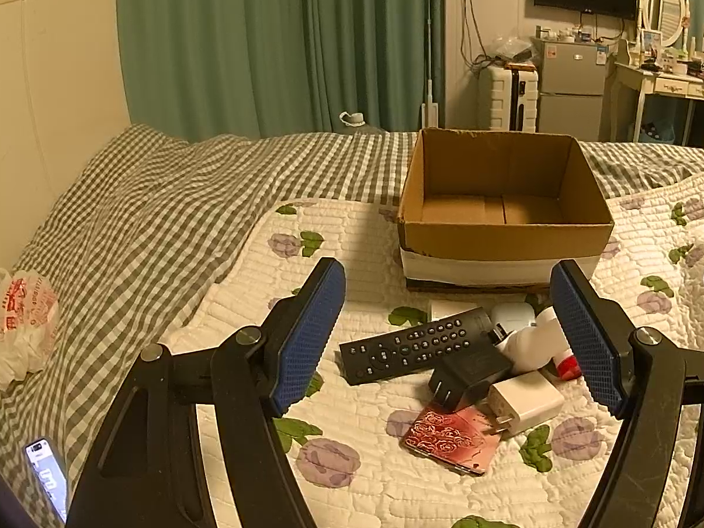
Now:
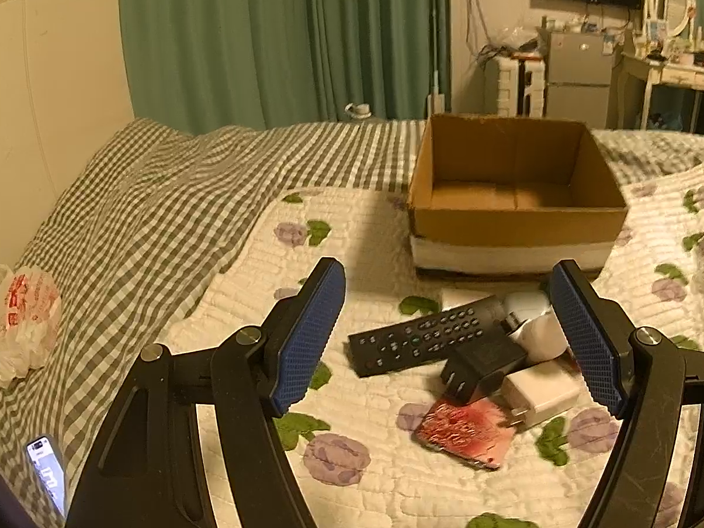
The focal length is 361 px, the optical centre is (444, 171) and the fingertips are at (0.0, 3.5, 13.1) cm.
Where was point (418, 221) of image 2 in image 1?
[407, 235]
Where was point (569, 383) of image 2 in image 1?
[553, 392]
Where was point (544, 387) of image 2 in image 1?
[528, 396]
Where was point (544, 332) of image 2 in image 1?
[530, 344]
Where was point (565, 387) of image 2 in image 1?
[549, 396]
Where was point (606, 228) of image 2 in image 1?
[592, 242]
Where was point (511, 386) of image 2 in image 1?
[497, 395]
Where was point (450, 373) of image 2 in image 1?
[438, 382]
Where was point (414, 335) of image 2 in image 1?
[403, 345]
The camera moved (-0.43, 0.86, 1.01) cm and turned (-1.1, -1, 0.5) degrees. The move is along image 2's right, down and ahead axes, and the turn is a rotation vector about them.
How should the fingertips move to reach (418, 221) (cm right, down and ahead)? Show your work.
In image 1: (407, 235)
Lens distortion: small
With the camera's turn undone = (407, 235) rotated by (1.1, 1, -0.5) degrees = (414, 228)
Parallax in y = 228 - 221 = 7 px, too small to triangulate
Depth ≈ 32.6 cm
Right of the camera = (x - centre x) × depth / focal length = (418 - 444) × 32.6 / 361 = -2.3 cm
Down from the camera = (y - centre y) × depth / focal length = (221 - 171) × 32.6 / 361 = 4.5 cm
From the fingertips = (right, down, depth) - fingertips = (-2.3, 4.5, 32.6) - (0.0, 3.5, 13.1) = (-2.3, 1.0, 19.5) cm
Would closing now pinch that exact spot? no
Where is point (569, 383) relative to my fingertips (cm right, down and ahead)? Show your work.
In image 1: (553, 392)
Lens distortion: too large to triangulate
Depth ≈ 25.4 cm
Right of the camera ≈ 10.6 cm
Down from the camera ≈ 18.0 cm
From the fingertips = (right, down, depth) - fingertips = (10.6, 18.0, 25.4) - (0.0, 3.5, 13.1) = (10.6, 14.5, 12.3) cm
Would closing now pinch that exact spot? no
